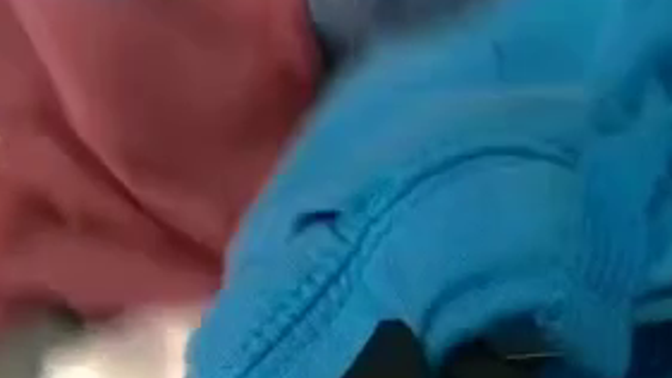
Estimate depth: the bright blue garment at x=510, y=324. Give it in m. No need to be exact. 0.10
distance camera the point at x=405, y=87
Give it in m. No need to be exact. 0.14
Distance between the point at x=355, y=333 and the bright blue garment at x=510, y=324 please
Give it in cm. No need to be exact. 2
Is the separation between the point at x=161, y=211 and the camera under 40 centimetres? yes
